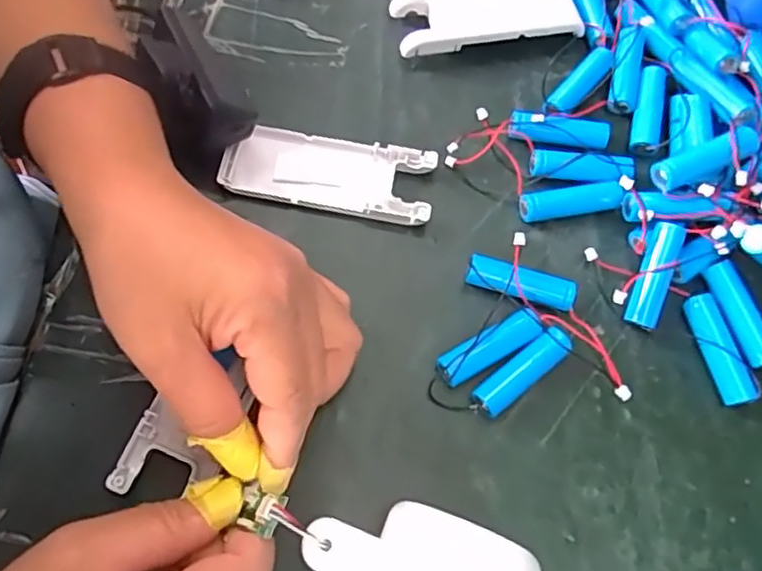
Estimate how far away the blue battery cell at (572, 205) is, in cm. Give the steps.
Edge pixels: (519, 210), (626, 191)
Real size ≈ 5.5 cm
Size in the image = √((626 - 519)² + (210 - 191)²) = 109 px
Focal length ≈ 660 px
Distance from the camera = focal length · real size / size in the image = 660 · 5.5 / 109 = 33.3 cm
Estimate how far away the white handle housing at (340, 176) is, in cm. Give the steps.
Edge pixels: (216, 175), (431, 208)
Real size ≈ 11.1 cm
Size in the image = √((431 - 216)² + (208 - 175)²) = 218 px
Distance from the camera = focal length · real size / size in the image = 660 · 11.1 / 218 = 33.6 cm
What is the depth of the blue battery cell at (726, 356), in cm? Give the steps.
Edge pixels: (691, 296), (745, 404)
Real size ≈ 5.6 cm
Size in the image = √((745 - 691)² + (404 - 296)²) = 121 px
Distance from the camera = focal length · real size / size in the image = 660 · 5.6 / 121 = 30.5 cm
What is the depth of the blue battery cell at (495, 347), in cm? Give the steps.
Edge pixels: (442, 375), (539, 318)
Real size ≈ 5.2 cm
Size in the image = √((539 - 442)² + (375 - 318)²) = 113 px
Distance from the camera = focal length · real size / size in the image = 660 · 5.2 / 113 = 30.4 cm
